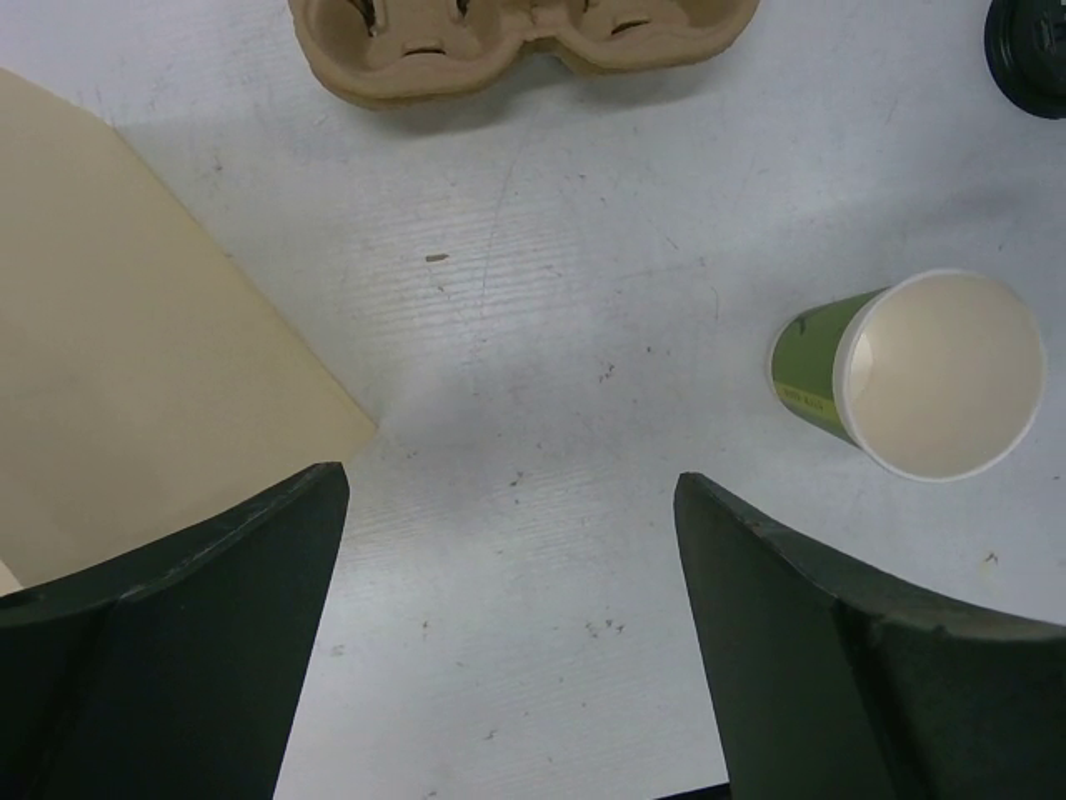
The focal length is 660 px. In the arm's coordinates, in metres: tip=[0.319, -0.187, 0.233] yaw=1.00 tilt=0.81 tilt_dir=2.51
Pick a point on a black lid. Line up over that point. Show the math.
Black lid: pixel (1023, 29)
Going straight down, the gripper lands at: (497, 407)
Gap right in the picture ≈ 0.279 m
Gap up in the picture ≈ 0.206 m
Picture right, in the arm's axes = (cos(yaw), sin(yaw)) = (cos(1.00), sin(1.00)) = (0.540, 0.841)
Picture up, in the arm's axes = (-sin(yaw), cos(yaw)) = (-0.841, 0.540)
Move = gap right · picture right + gap up · picture up = 0.279 · (0.540, 0.841) + 0.206 · (-0.841, 0.540) = (-0.023, 0.346) m
Target = tip + move = (0.319, -0.187) + (-0.023, 0.346) = (0.296, 0.159) m
Distance to move = √((-0.023)² + 0.346²) = 0.347 m
Already lined up (within 0.02 m)? 0.347 ≥ 0.02, so no
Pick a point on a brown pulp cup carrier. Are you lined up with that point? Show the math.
Brown pulp cup carrier: pixel (378, 49)
Going straight down, the gripper lands at: (497, 407)
Gap right in the picture ≈ -0.061 m
Gap up in the picture ≈ 0.180 m
Picture right, in the arm's axes = (cos(yaw), sin(yaw)) = (cos(1.00), sin(1.00)) = (0.540, 0.841)
Picture up, in the arm's axes = (-sin(yaw), cos(yaw)) = (-0.841, 0.540)
Move = gap right · picture right + gap up · picture up = -0.061 · (0.540, 0.841) + 0.180 · (-0.841, 0.540) = (-0.184, 0.046) m
Target = tip + move = (0.319, -0.187) + (-0.184, 0.046) = (0.135, -0.141) m
Distance to move = √((-0.184)² + 0.046²) = 0.190 m
Lined up (within 0.02 m)? 0.190 ≥ 0.02, so no
